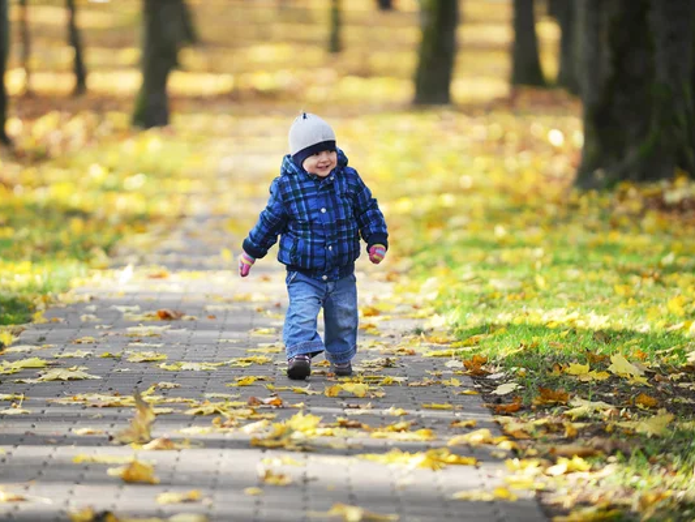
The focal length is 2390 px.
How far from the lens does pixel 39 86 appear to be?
74.4 meters

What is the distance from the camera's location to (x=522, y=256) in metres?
21.9

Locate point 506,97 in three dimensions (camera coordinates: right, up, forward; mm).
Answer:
(4198, 4319, 63184)

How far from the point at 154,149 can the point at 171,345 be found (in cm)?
3027

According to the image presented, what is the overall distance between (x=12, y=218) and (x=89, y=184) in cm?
728

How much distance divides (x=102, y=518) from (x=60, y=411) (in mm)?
3163

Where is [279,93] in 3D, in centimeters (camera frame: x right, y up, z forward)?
(-204, 505, 7205)

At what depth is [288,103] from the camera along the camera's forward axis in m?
68.4

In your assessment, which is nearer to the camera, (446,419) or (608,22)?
(446,419)

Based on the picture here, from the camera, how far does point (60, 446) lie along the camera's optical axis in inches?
410

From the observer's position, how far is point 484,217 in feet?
91.0

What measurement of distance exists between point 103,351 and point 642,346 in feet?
10.6

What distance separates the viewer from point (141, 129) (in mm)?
51629

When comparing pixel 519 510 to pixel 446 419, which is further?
pixel 446 419

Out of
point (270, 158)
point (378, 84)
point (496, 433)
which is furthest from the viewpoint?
point (378, 84)

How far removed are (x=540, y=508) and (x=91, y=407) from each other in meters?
3.45

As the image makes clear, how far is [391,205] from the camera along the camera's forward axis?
30551mm

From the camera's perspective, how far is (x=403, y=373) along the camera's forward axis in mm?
13471

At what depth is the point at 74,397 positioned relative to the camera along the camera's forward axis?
1215 centimetres

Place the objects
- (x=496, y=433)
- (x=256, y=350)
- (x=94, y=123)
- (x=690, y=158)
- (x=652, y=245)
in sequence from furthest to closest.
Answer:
(x=94, y=123) > (x=690, y=158) > (x=652, y=245) > (x=256, y=350) > (x=496, y=433)

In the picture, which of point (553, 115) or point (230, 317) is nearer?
point (230, 317)

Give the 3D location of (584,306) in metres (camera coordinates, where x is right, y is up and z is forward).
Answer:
(1.64, -0.31, 16.57)

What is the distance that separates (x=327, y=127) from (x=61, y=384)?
200cm
